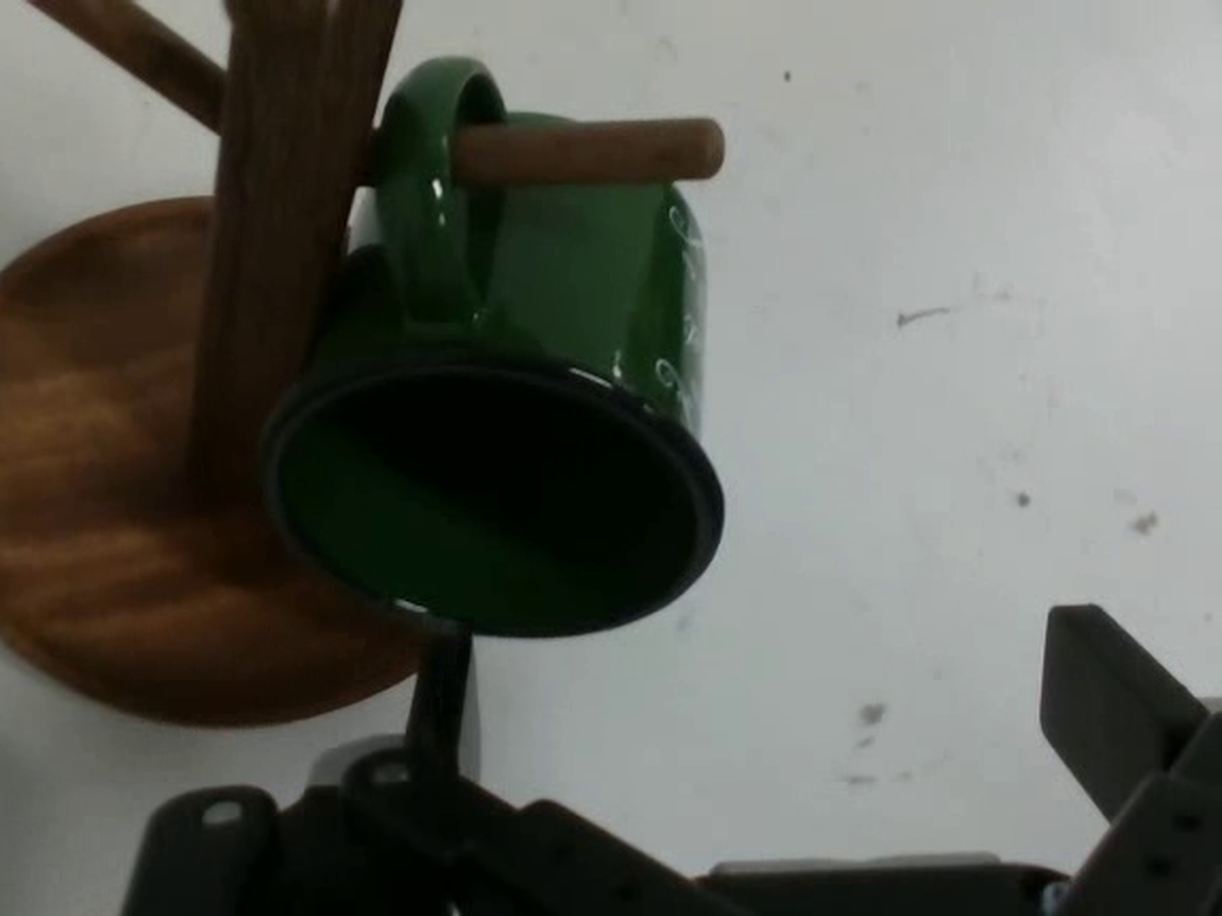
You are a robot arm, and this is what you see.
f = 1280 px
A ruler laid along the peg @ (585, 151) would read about 46 millimeters.
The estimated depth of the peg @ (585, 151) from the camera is 211 millimeters.
